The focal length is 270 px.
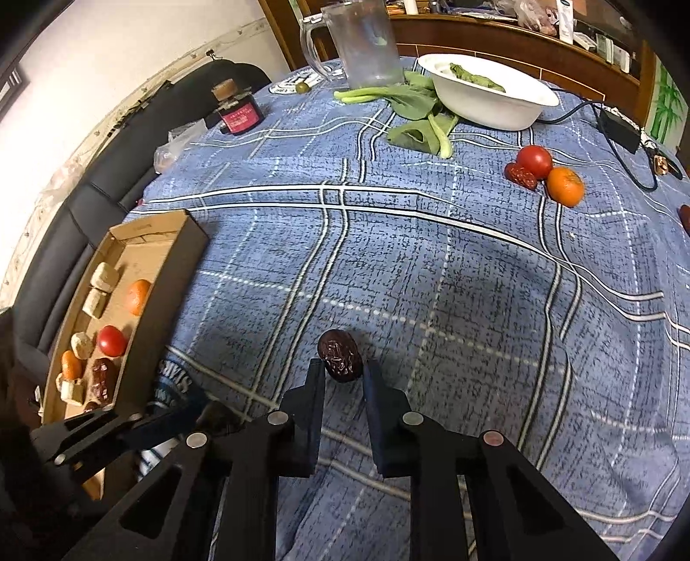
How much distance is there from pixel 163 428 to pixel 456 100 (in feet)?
1.125

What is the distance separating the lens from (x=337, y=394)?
13.0 cm

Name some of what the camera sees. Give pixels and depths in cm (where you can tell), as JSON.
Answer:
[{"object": "orange", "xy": [565, 185]}, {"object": "clear jug", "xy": [366, 42]}, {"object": "white bowl", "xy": [492, 107], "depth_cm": 17.5}, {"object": "small red date", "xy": [522, 176], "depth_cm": 15.9}, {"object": "dark red jar", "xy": [238, 111], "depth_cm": 30.9}]

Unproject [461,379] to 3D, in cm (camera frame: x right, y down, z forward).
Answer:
(5.9, 4.9, 11.8)

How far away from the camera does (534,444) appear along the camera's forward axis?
0.292ft

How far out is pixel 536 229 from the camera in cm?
14.8

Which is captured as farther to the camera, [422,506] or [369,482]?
[369,482]

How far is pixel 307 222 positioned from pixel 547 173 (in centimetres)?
19.8

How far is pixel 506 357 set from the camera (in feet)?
0.383

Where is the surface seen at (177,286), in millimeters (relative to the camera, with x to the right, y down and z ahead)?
(-138, 3, 188)

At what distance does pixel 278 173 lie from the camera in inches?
8.82

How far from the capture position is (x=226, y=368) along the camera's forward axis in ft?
0.502

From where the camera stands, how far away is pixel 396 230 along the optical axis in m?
0.170

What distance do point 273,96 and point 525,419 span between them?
0.548 meters

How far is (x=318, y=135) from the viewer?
0.264 metres

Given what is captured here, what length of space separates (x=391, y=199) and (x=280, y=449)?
0.145m

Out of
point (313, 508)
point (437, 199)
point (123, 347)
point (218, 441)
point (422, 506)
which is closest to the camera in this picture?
point (422, 506)

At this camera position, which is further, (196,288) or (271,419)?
(196,288)
